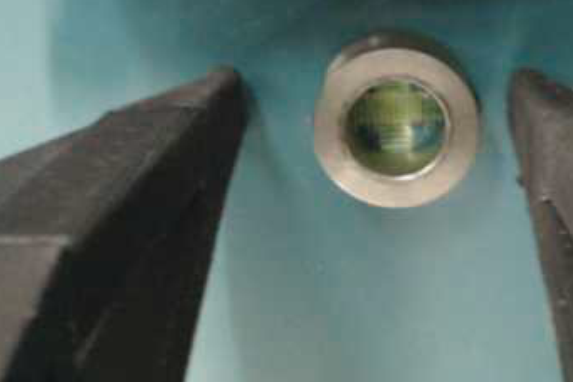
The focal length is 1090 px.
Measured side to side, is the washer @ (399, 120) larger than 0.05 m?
No.

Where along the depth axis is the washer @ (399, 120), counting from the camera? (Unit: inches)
Around 6.8 in.

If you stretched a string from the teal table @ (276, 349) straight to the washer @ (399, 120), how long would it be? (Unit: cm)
Around 4.5 cm.

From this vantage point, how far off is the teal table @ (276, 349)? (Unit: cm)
Around 18.3 cm.

